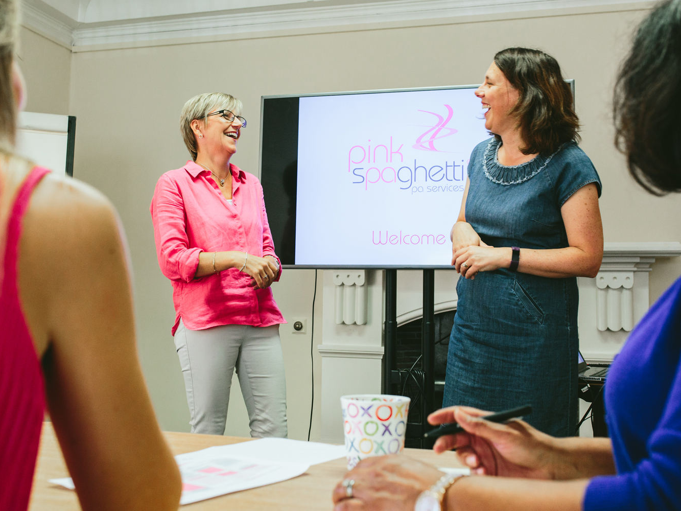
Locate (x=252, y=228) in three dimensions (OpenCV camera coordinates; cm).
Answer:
(-31, -10, 217)

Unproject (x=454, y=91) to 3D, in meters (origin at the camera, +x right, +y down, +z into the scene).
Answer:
(0.48, -0.70, 2.62)

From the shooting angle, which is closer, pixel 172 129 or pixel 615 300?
pixel 615 300

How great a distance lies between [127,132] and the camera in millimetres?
3950

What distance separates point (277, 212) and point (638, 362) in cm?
233

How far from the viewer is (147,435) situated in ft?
1.45

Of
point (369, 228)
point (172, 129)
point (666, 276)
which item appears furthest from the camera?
point (172, 129)

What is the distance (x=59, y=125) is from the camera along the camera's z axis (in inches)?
137

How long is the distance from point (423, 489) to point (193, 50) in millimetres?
3839

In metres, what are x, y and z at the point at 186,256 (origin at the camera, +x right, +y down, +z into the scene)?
(-0.50, 0.00, 1.97)

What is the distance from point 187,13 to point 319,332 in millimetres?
2165

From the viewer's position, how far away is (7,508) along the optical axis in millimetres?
377

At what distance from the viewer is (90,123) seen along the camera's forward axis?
404cm

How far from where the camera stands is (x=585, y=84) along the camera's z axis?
3.32 metres

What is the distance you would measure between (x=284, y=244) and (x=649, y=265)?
1.88m

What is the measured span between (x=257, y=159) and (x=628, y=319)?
87.9 inches

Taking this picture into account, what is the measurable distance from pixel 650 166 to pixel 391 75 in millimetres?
3186

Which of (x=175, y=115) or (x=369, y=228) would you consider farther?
(x=175, y=115)

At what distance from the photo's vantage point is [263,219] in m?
2.34

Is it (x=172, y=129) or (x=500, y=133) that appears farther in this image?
(x=172, y=129)

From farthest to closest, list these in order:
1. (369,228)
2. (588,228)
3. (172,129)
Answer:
(172,129)
(369,228)
(588,228)

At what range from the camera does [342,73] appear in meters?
3.66

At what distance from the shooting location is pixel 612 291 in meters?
3.12
